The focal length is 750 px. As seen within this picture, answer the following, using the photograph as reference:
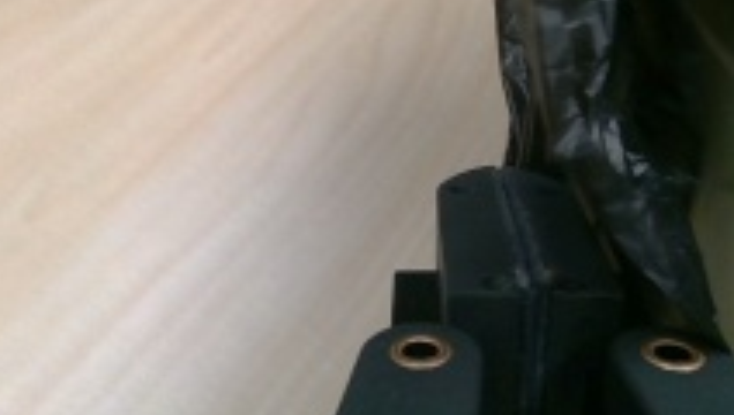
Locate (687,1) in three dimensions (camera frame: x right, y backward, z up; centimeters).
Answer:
(3.4, -7.7, 2.2)

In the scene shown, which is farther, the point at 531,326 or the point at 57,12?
the point at 57,12

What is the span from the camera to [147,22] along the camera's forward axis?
1.106ft

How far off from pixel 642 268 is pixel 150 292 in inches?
7.90

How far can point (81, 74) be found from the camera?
0.312 metres

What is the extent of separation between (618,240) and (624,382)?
19mm

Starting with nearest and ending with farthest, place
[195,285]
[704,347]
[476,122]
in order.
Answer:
[704,347]
[195,285]
[476,122]

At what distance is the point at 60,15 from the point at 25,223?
0.113 metres

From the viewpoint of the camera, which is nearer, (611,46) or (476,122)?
(611,46)

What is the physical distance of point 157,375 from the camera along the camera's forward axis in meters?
0.235

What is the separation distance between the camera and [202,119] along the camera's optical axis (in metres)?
0.304

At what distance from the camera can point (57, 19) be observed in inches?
13.07

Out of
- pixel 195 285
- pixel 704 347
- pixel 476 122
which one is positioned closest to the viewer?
pixel 704 347

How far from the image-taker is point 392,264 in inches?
10.56

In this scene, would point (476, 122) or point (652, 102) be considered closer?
point (652, 102)

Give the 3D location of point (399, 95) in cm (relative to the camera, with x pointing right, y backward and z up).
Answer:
(1.5, -32.4, 4.9)

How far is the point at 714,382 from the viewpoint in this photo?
6.5 cm

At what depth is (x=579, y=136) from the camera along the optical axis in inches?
3.29

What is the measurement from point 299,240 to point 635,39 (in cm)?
19.9

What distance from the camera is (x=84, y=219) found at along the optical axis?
0.268 metres

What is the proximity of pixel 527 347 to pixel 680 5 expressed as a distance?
0.040m

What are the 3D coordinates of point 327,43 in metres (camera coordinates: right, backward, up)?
(-0.017, -0.341, 0.075)

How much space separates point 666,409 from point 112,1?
13.05 inches
